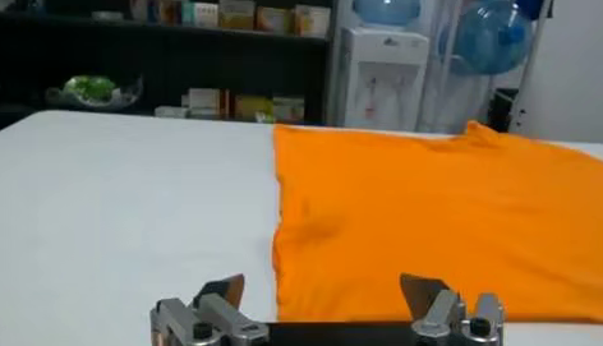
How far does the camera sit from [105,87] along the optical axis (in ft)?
5.639

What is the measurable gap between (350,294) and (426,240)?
11.9cm

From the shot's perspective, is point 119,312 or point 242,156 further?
point 242,156

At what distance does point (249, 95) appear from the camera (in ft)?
6.450

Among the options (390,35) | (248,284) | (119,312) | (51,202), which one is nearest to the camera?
(119,312)

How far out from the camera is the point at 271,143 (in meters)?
0.633

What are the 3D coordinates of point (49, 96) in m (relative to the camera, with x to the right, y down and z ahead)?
(-1.061, -0.321, 1.777)

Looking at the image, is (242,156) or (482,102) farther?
(482,102)

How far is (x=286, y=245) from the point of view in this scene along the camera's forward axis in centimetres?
36.7

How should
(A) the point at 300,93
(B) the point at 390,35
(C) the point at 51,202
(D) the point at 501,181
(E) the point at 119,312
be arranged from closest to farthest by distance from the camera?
(E) the point at 119,312 < (C) the point at 51,202 < (D) the point at 501,181 < (B) the point at 390,35 < (A) the point at 300,93

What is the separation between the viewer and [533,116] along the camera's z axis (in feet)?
6.938

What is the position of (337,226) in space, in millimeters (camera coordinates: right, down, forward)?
(36, 53, 413)

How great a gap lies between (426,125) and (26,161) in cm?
187.2

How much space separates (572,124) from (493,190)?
2.002 meters

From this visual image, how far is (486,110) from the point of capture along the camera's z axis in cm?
208.4

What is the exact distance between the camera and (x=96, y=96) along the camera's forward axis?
1.721 m

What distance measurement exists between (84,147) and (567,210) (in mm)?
615

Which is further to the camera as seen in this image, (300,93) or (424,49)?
(300,93)

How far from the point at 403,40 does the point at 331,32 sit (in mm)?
288

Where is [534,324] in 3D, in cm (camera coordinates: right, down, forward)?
(17.4, 11.3, 30.5)

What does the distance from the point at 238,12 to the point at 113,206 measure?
4.966 feet

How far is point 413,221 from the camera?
0.434m

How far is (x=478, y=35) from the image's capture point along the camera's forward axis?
62.29 inches
